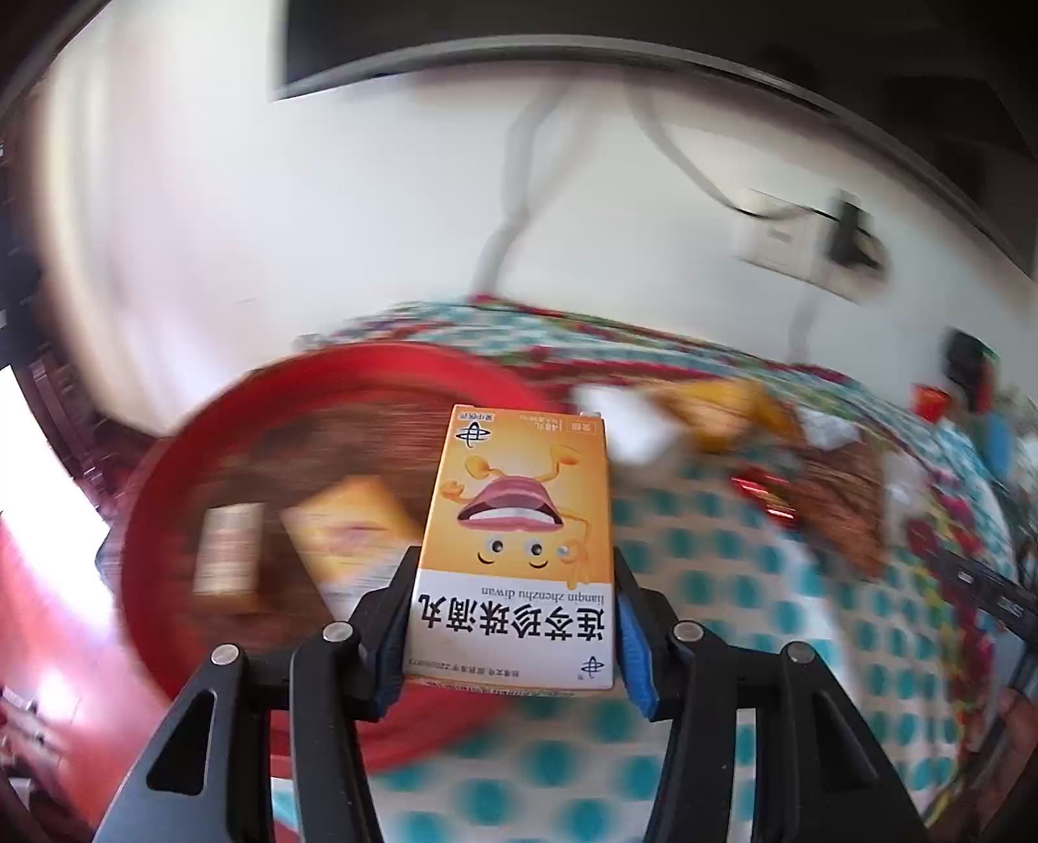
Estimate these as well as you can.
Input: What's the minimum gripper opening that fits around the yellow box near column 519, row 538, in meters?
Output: I'd estimate 0.049 m.
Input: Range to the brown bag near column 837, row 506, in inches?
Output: Around 7.4 in.
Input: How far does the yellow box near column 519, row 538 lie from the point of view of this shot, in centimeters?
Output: Estimated at 10.0 cm.
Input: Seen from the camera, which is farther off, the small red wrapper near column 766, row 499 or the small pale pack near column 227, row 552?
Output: The more distant is the small red wrapper.
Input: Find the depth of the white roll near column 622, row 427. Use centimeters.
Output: Maybe 24.6 cm.
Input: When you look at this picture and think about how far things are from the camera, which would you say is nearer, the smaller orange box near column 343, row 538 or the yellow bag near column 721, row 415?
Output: Looks like the smaller orange box.
